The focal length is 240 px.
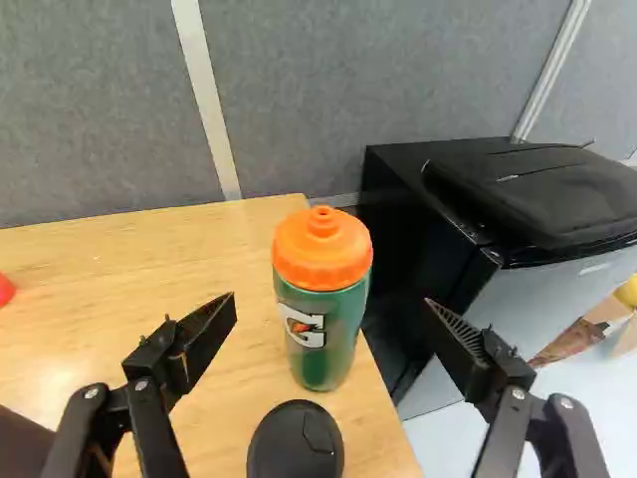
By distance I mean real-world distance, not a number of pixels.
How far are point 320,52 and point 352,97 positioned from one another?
9.9 cm

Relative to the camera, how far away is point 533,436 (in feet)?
0.341

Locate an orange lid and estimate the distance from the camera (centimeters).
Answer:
(323,249), 13.4 centimeters

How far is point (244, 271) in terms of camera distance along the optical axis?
38.5cm

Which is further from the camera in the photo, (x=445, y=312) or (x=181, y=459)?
(x=445, y=312)

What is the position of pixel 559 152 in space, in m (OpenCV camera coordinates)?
(0.419, -0.173, 0.413)

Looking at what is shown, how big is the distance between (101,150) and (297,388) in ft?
1.780

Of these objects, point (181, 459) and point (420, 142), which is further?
point (420, 142)

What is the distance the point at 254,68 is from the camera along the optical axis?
414mm

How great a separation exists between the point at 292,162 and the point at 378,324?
47.9 centimetres

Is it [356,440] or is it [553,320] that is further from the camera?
[553,320]

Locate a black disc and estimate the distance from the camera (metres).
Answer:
[297, 443], 0.220 metres

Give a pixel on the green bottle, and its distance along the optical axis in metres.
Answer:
[323,344], 0.176 metres

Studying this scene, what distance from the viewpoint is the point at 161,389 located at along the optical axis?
0.344ft

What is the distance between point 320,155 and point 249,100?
0.182m

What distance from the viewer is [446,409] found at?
2.681 feet

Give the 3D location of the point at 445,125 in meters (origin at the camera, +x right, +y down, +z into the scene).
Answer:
(0.296, -0.308, 0.587)

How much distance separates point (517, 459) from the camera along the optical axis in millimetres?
79

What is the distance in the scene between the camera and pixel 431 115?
1.830ft

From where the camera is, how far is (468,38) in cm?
46.9
